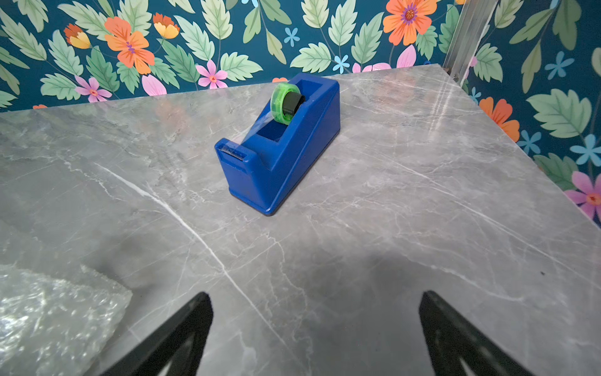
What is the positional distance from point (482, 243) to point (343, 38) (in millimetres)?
347

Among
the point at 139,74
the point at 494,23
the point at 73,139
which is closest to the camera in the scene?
the point at 494,23

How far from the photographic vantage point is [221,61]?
39.2 centimetres

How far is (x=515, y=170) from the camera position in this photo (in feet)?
0.753

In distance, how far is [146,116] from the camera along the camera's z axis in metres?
0.377

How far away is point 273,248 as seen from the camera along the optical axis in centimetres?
19.4

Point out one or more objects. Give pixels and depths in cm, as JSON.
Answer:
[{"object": "blue tape dispenser", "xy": [279, 146], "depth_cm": 20.0}]

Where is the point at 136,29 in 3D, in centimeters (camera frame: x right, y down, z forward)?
(-29.5, -24.5, 35.9)

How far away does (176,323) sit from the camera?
0.073 metres

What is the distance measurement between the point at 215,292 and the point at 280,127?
0.511ft

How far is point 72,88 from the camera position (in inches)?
16.61

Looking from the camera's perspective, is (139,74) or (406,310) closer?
(406,310)

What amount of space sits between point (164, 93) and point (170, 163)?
23.6 centimetres

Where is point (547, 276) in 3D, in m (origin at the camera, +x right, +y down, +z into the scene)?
(0.185, 0.068, 0.163)

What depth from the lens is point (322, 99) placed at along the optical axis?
22.6cm

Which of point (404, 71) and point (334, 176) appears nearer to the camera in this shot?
point (334, 176)

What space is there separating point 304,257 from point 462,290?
4.89 inches

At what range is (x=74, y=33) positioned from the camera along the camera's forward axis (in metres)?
0.361
